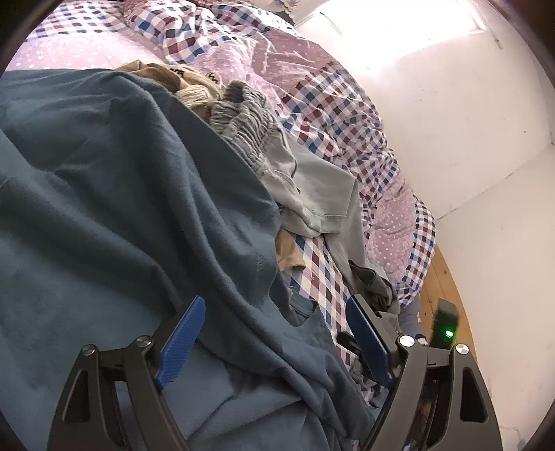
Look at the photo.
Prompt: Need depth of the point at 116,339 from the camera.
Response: about 9.1 cm

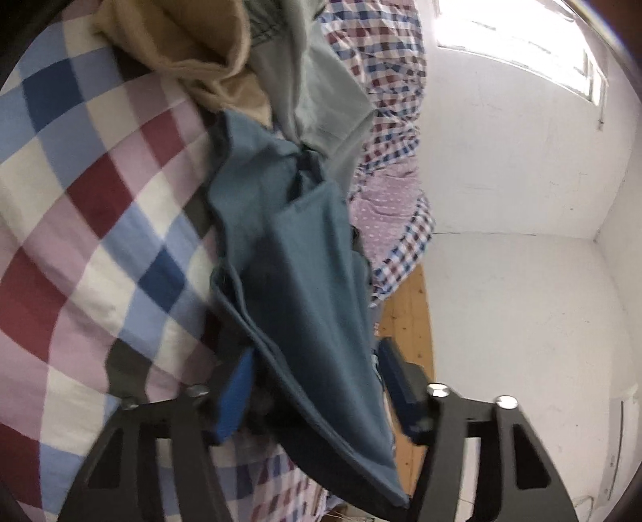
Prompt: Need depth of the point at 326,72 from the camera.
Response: about 25.7 cm

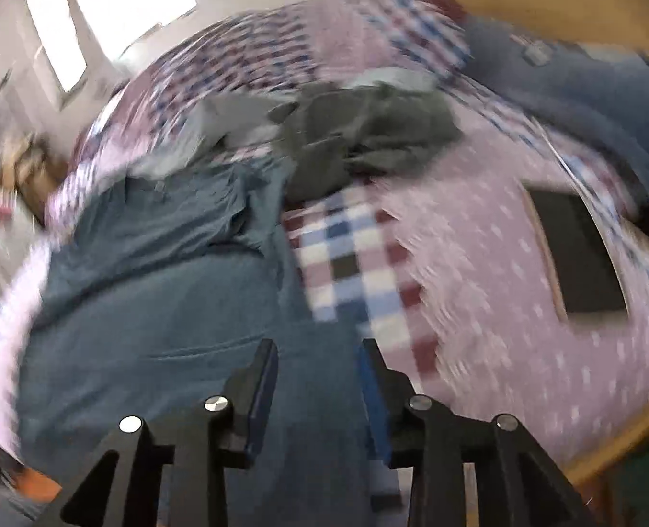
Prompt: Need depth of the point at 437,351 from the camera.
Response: about 18.1 cm

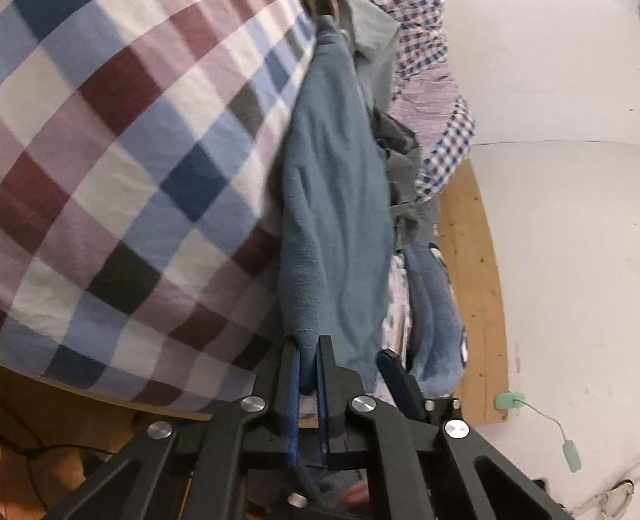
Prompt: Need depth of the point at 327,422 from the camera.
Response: about 7.6 cm

